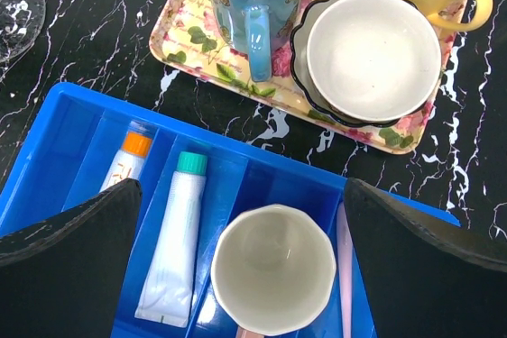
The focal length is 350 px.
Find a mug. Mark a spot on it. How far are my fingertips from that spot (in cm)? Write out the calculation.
Where the fingertips would meet: at (242, 189), depth ~ 14.9 cm
Mug: at (272, 270), depth ~ 32.0 cm
Forward = object depth - fingertip depth = 32.0 - 14.9 = 17.1 cm
Right of the fingertips ~ 2.5 cm
Down from the fingertips ~ 9.6 cm
Total distance = sqrt(forward**2 + right**2 + down**2) = sqrt(17.1**2 + 2.5**2 + 9.6**2) = 19.8 cm
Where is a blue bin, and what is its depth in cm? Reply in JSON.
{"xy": [63, 140], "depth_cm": 31.6}
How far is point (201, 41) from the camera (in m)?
0.383
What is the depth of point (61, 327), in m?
0.085
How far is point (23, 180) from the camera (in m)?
0.282
